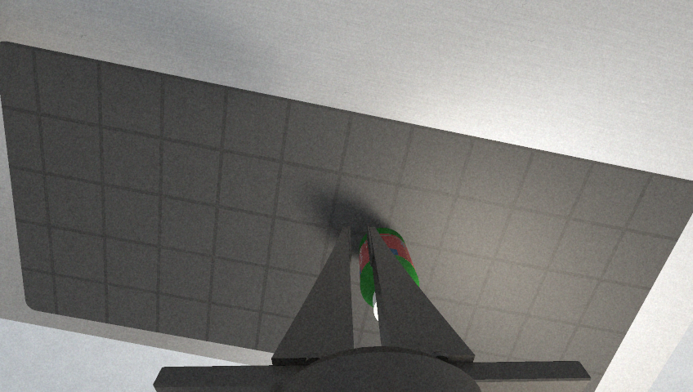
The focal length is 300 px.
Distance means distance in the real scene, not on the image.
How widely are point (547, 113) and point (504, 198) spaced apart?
3.35 inches

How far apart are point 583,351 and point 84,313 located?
1.881 ft

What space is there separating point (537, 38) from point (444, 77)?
0.082m

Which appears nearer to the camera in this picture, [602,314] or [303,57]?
[303,57]

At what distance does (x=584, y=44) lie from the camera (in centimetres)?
25.6

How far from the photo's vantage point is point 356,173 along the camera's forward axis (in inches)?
11.48

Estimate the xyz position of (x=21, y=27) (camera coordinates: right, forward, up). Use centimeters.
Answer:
(-28.6, 26.4, 14.9)

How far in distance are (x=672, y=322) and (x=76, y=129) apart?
649 millimetres

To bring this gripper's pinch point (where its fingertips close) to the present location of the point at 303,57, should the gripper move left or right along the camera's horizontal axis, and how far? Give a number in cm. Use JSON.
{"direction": "left", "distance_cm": 4.5}

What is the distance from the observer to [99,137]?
0.289 m

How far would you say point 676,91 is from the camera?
264mm

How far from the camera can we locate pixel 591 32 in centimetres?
25.3

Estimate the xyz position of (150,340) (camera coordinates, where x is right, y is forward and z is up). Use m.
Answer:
(-0.231, 0.354, -0.170)

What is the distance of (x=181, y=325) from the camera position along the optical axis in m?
0.346

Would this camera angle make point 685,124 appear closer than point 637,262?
Yes

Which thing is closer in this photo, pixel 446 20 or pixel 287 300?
pixel 446 20

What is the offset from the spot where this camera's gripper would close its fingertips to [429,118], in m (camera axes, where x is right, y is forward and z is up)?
(0.070, 0.110, 0.092)

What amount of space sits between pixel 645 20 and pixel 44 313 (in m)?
0.669

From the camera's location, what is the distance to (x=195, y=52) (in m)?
0.266

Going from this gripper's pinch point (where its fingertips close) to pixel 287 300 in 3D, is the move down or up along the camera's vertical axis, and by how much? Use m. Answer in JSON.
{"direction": "down", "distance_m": 0.097}

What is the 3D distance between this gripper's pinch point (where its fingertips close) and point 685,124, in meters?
0.329

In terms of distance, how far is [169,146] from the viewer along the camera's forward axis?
28.9cm

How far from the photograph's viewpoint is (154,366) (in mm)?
1265

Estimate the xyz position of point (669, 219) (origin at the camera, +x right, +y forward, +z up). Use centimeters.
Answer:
(31.9, 29.6, -2.3)

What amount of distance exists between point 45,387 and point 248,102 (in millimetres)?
1855
